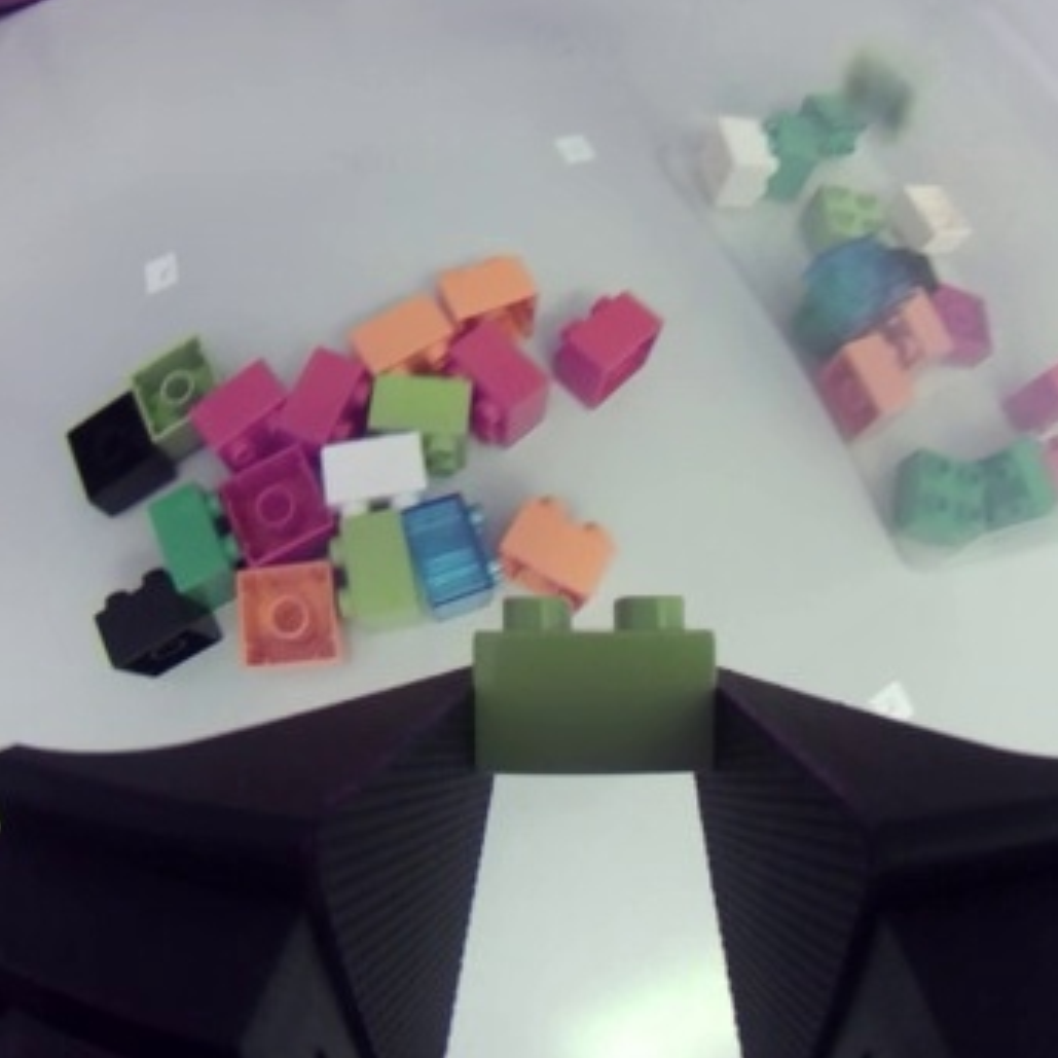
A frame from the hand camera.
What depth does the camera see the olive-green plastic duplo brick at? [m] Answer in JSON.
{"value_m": 0.092}
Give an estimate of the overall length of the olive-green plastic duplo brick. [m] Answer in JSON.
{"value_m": 0.033}
